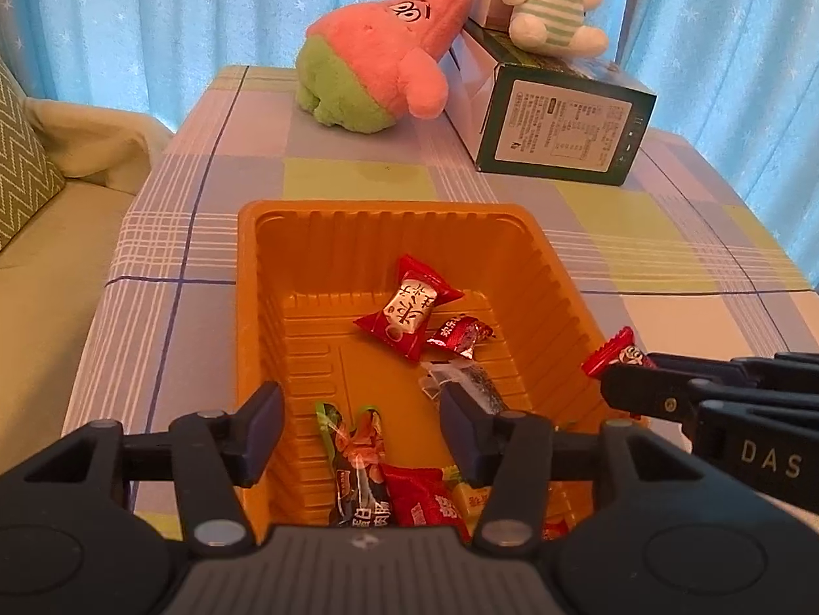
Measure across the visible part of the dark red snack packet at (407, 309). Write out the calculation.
Real size ≈ 6.1 cm
Opposite edges: (385, 342), (434, 271)
Size in pixels = √((434 − 385)² + (342 − 271)²) = 86 px
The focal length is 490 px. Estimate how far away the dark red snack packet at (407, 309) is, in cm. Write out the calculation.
Distance = focal length × real size ÷ size in pixels = 490 × 6.1 ÷ 86 = 34.8 cm
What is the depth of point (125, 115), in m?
0.882
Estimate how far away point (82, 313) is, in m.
0.724
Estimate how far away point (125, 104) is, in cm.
103.4
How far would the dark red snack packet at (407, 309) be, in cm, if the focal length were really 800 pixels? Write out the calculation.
Distance = focal length × real size ÷ size in pixels = 800 × 6.1 ÷ 86 = 56.7 cm
